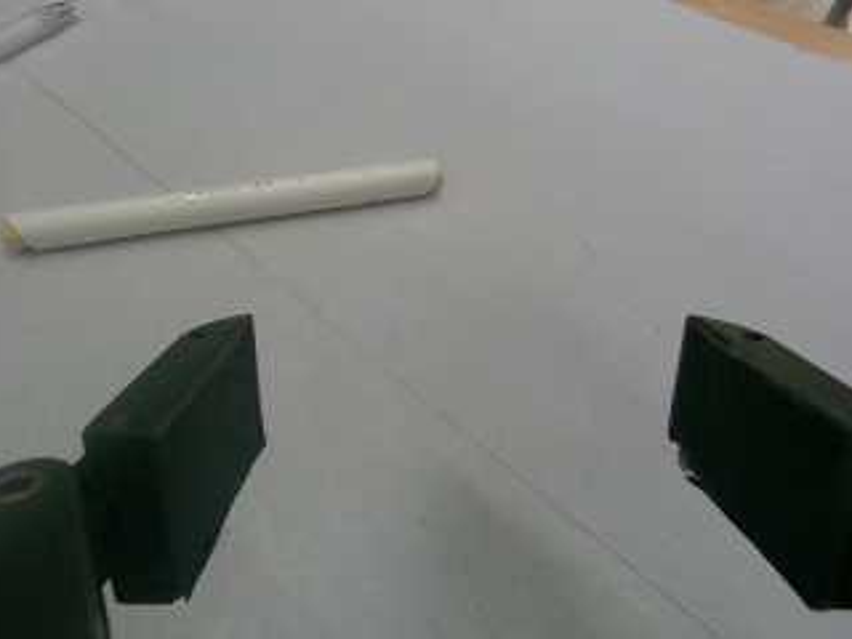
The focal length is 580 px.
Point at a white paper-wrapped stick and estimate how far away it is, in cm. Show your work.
Location: (267, 198)
Edge pixels: (1, 235), (444, 175)
Size in the image = sqrt((444 - 1)**2 + (235 - 175)**2) = 447 px
True size ~ 14.8 cm
Distance = focal length * true size / size in the image = 580 * 14.8 / 447 = 19.2 cm
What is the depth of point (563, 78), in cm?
27.5
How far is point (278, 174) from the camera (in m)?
0.22
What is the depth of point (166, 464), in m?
0.07
